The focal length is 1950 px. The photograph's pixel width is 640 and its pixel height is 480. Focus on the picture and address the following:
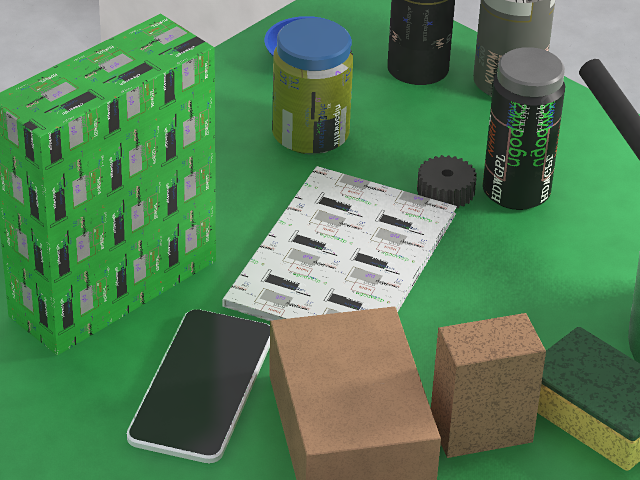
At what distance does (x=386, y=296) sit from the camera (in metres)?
1.622

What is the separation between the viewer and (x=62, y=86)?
4.834 feet

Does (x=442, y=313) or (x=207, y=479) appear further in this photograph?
(x=442, y=313)

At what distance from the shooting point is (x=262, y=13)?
2997 mm

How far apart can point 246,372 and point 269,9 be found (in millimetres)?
1504

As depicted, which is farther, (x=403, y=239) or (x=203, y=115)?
(x=403, y=239)

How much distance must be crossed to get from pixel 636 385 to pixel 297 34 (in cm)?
45.8

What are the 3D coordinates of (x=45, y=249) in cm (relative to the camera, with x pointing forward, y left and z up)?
(150.0, 21.1, -0.7)

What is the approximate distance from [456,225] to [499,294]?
0.095m

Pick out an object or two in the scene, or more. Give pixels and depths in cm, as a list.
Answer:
- sponge (593, 395): 149.6 cm
- jar (524, 128): 166.4 cm

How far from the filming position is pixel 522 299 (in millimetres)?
1637

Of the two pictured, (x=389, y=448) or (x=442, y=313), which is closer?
(x=389, y=448)

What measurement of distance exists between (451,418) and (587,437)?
11.4 cm

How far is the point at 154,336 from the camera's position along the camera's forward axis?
1.589m

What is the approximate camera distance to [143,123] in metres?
1.503

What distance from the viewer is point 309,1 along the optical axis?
1975 millimetres

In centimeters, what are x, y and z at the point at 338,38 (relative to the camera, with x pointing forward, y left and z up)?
(173.3, -1.6, 17.9)

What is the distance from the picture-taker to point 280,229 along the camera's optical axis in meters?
1.684
